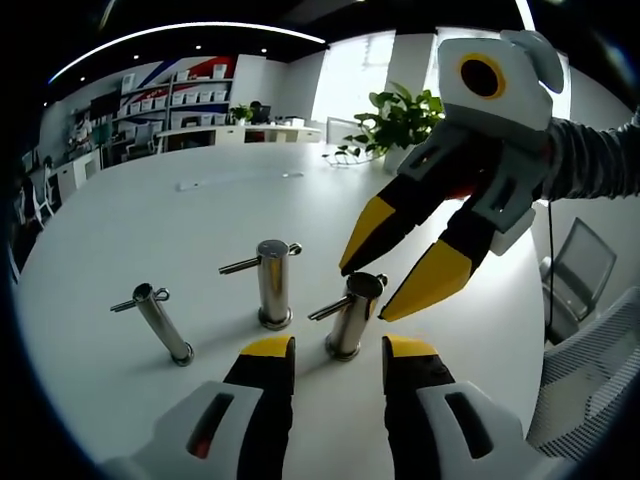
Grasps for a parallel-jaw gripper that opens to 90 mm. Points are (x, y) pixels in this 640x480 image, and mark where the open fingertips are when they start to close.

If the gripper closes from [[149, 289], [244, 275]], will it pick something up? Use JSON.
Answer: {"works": false, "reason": "misses"}

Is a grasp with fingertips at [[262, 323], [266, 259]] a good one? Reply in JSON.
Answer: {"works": true}

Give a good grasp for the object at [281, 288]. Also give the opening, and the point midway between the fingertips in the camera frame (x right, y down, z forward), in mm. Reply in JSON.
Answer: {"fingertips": [[206, 303], [313, 274]], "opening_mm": 78, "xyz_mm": [-47, 29, 132]}

